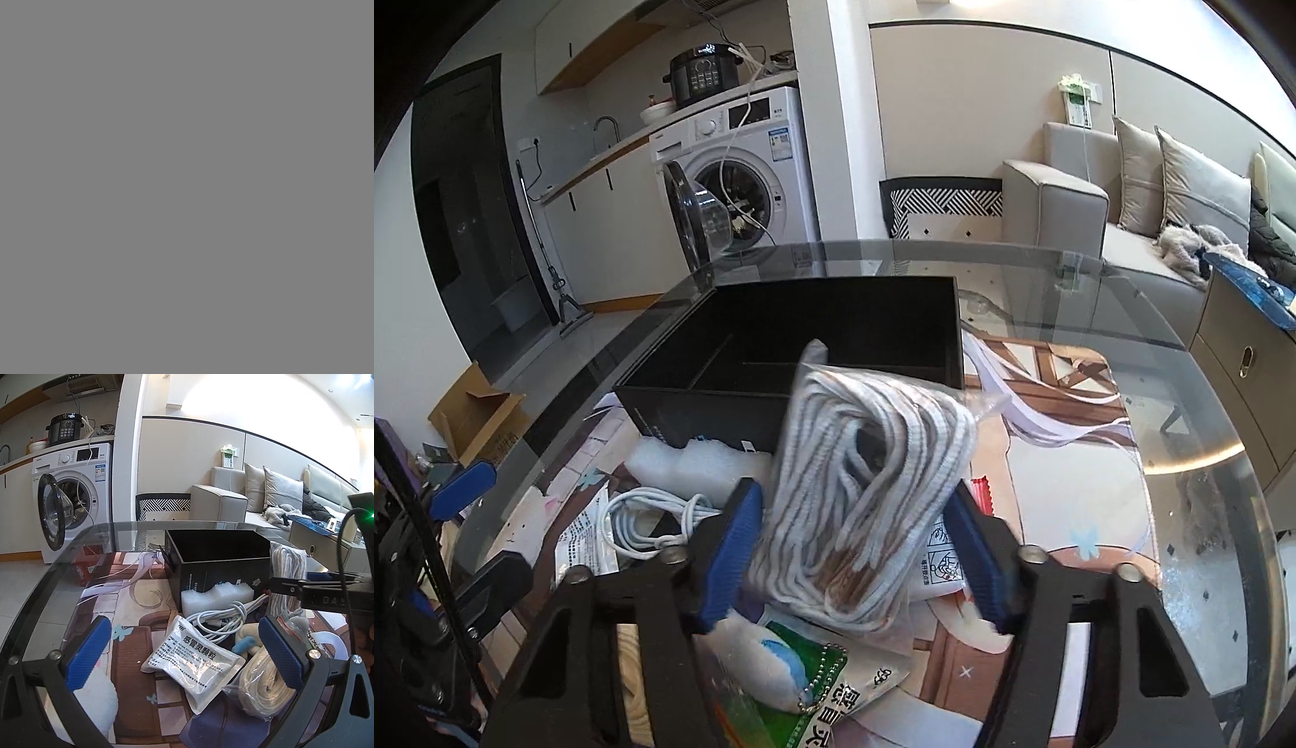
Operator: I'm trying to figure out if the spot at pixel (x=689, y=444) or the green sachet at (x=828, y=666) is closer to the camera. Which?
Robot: the green sachet at (x=828, y=666)
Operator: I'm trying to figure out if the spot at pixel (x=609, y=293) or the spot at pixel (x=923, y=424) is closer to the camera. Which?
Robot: the spot at pixel (x=923, y=424)
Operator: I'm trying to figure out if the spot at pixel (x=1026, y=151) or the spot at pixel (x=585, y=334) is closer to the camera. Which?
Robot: the spot at pixel (x=1026, y=151)
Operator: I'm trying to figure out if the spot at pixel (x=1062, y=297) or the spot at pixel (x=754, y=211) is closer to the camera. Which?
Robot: the spot at pixel (x=1062, y=297)
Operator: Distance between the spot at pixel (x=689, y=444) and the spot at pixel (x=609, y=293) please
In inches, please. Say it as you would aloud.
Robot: eighty-two inches
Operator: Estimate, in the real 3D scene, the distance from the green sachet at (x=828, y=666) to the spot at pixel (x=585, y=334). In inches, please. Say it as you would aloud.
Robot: eighty-five inches
